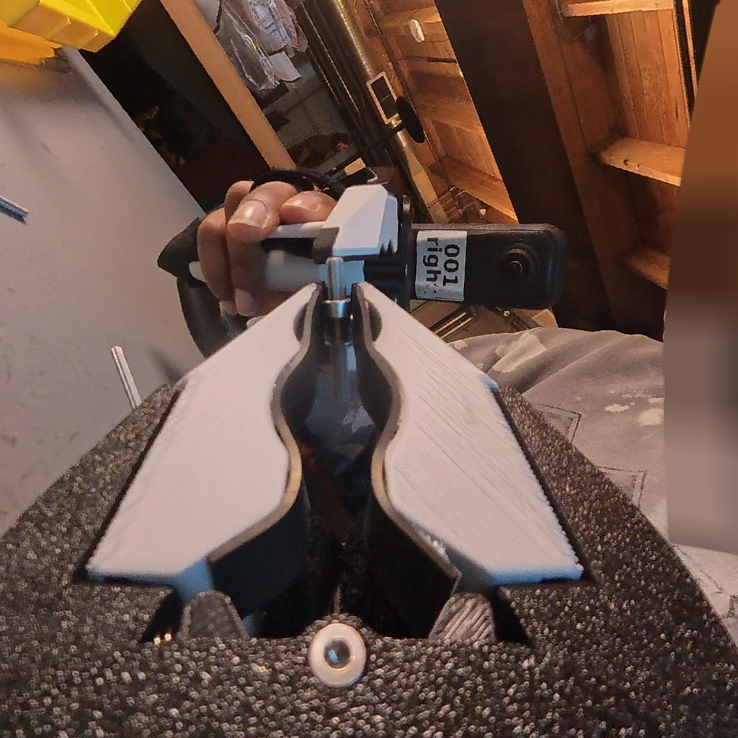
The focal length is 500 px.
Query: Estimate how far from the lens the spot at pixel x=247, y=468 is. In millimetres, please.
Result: 79 millimetres
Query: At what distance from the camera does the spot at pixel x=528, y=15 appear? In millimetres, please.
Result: 3561 millimetres
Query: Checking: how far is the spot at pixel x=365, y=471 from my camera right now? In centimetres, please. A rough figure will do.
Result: 47 centimetres
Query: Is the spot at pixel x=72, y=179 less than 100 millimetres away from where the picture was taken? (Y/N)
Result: N
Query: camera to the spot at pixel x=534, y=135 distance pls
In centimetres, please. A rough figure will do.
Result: 421 centimetres
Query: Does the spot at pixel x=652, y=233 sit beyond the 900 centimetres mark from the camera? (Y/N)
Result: N
